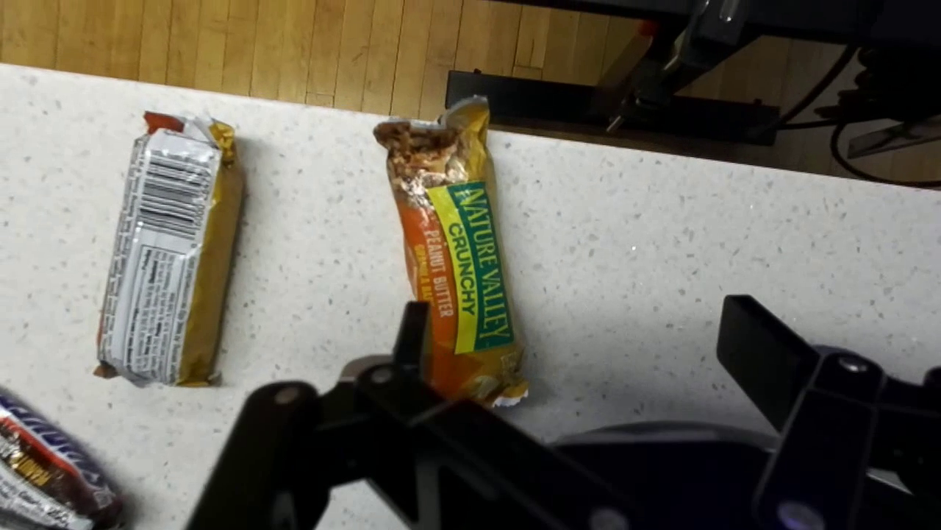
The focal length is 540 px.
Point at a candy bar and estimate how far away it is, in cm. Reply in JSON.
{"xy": [44, 467], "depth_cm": 23.3}
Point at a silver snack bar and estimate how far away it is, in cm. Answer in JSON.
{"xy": [158, 272], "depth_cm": 21.5}
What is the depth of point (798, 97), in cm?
102.9
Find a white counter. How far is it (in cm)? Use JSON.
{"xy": [309, 235], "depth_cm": 23.8}
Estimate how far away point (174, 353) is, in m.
0.220
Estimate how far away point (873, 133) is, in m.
0.454
